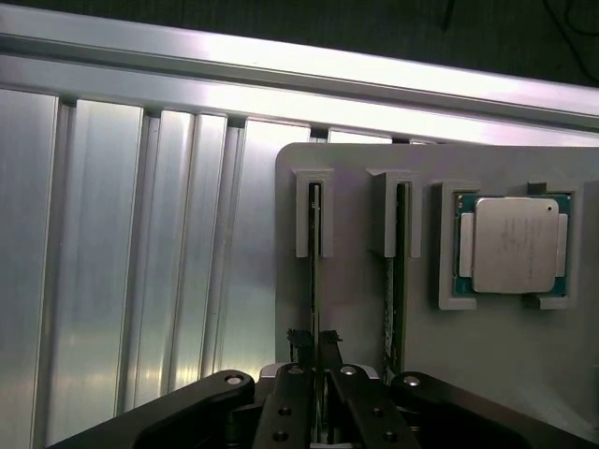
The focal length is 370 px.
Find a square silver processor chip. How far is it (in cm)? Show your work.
Pixel: (515, 228)
Edge pixels: (514, 292), (517, 197)
Apparent size = sqrt((517 - 514)**2 + (292 - 197)**2) = 95 px
Real size ~ 4.2 cm
Depth = focal length * real size / apparent size = 370 * 4.2 / 95 = 16.4 cm
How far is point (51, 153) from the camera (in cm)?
17.3
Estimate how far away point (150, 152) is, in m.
0.18
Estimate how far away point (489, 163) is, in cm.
17.3
